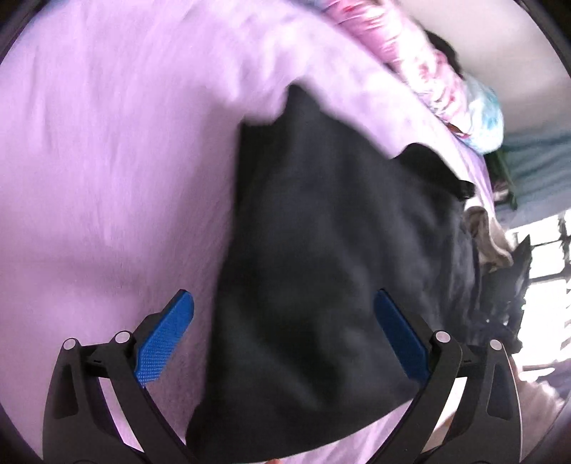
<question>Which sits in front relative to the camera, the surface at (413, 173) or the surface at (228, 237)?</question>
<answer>the surface at (228, 237)</answer>
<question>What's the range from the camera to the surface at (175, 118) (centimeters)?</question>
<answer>17.1 cm</answer>
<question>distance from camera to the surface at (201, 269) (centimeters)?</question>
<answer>16.0 cm</answer>
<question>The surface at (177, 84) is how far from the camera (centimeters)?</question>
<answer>17.7 cm</answer>
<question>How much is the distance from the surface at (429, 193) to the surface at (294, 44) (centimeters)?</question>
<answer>33.7 cm</answer>
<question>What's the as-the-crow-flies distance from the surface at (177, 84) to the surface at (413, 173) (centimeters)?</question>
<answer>32.3 cm</answer>
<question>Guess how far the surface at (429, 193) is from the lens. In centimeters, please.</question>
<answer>26.8 cm</answer>
